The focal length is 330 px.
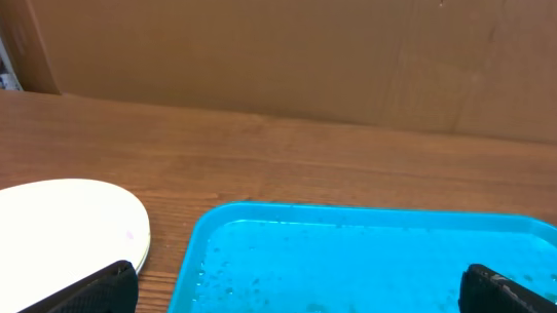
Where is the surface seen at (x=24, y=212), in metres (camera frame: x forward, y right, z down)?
(0.333, -0.244, 0.055)

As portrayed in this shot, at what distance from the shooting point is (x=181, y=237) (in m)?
0.33

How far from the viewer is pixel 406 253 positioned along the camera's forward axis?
0.33 meters

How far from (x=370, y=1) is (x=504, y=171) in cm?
33.5

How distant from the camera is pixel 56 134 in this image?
0.49m

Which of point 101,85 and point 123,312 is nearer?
point 123,312

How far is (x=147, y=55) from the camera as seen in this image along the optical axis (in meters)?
0.60

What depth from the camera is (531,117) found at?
58.2 centimetres

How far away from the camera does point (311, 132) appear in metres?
0.56

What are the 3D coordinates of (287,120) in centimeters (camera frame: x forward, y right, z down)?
(59.3, 1.7, -6.3)

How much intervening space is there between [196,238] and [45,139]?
31.2cm

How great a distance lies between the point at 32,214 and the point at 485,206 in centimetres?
50.9

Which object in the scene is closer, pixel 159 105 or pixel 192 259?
pixel 192 259

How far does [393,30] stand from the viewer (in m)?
0.52

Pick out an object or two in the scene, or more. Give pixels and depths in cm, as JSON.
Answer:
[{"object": "cardboard wall", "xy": [328, 46], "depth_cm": 55.0}]

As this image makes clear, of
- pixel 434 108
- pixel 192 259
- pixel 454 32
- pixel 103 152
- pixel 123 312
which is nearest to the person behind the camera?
pixel 123 312

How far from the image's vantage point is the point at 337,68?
567 millimetres

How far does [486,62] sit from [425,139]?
0.524 feet
